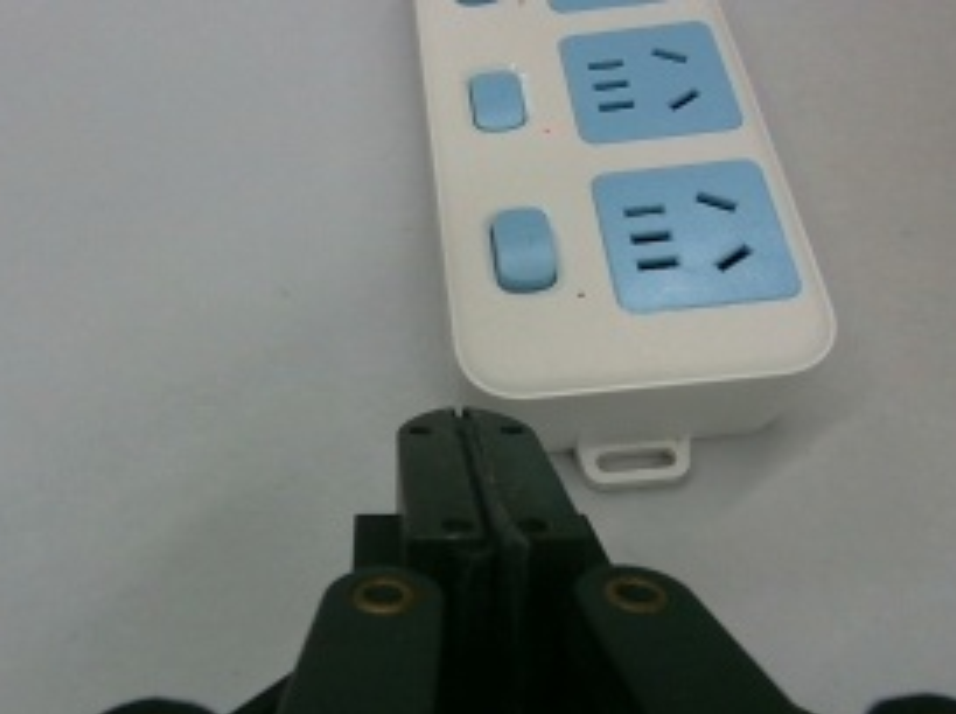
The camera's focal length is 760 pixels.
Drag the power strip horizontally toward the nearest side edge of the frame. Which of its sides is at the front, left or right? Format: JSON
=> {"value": "right"}
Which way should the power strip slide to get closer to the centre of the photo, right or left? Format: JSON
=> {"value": "left"}
